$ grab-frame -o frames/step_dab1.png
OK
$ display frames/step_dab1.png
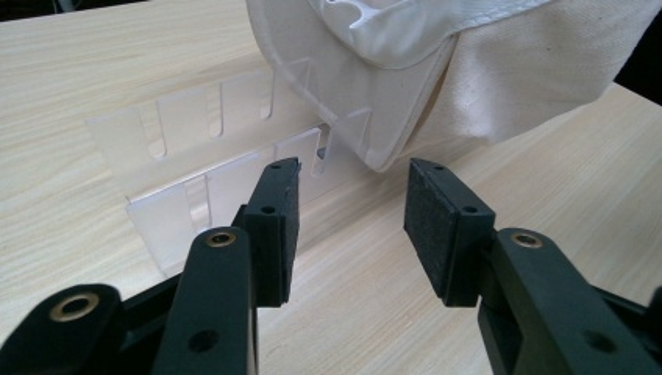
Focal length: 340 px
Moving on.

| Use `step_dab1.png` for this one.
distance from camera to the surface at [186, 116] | 20.6 cm. |
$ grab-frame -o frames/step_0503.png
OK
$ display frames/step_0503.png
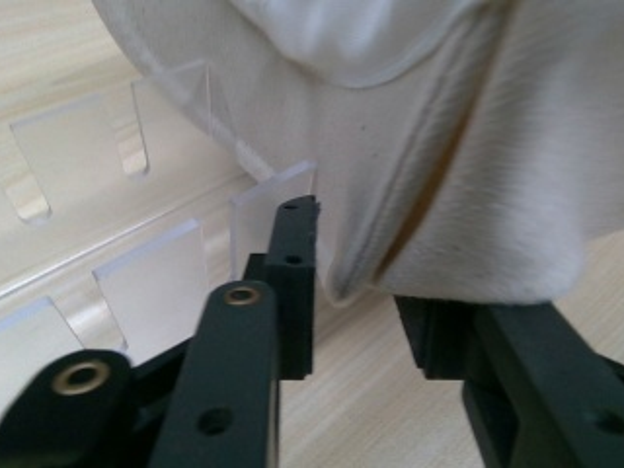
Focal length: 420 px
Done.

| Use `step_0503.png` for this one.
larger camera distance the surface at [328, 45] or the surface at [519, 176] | The surface at [328, 45]. |
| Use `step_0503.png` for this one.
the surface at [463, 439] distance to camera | 15.1 cm. |
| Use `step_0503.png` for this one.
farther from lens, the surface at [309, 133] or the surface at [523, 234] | The surface at [309, 133]. |
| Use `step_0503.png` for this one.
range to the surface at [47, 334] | 10.5 cm. |
